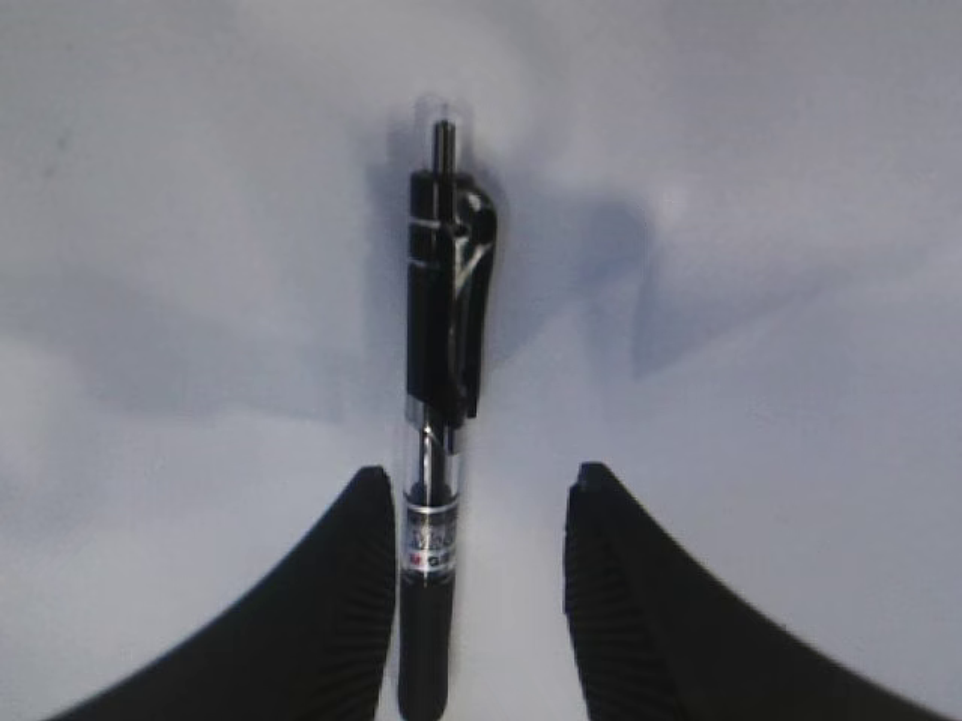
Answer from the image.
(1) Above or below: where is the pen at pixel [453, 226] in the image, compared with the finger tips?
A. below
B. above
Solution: B
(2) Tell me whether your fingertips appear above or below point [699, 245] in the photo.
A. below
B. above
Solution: A
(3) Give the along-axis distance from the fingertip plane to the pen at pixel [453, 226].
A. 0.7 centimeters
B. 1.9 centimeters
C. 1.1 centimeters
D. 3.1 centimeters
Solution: D
